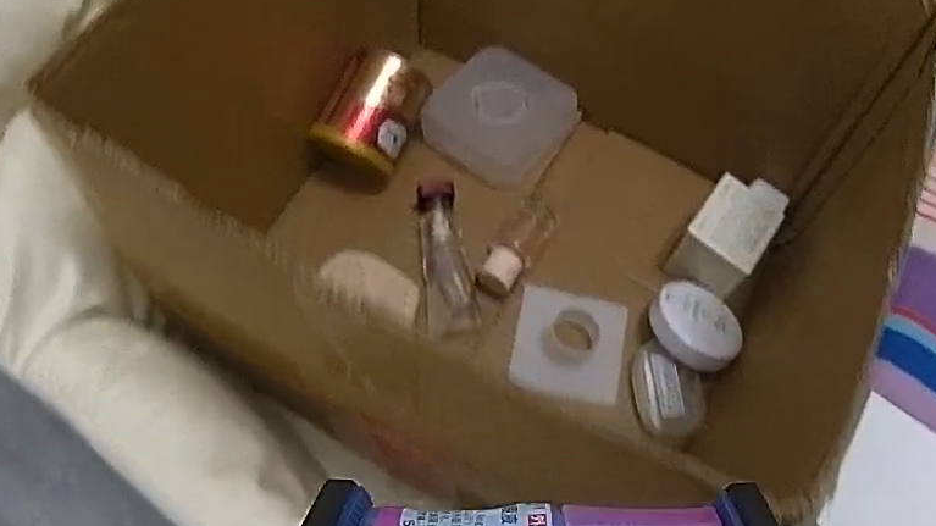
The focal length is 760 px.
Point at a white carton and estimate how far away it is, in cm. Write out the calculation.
Pixel: (731, 233)
Opposite edges: (695, 215), (763, 257)
Size in the image = √((763 - 695)² + (257 - 215)²) = 80 px
Real size ≈ 4.8 cm
Distance from the camera = focal length · real size / size in the image = 760 · 4.8 / 80 = 45.6 cm
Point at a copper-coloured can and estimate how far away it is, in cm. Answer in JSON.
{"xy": [371, 111], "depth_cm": 43.2}
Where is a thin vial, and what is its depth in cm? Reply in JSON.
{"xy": [447, 267], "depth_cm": 44.6}
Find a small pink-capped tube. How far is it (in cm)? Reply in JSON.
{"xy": [518, 249], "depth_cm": 45.1}
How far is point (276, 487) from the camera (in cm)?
29.5
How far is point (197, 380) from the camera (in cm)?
32.5
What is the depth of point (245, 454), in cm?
29.9
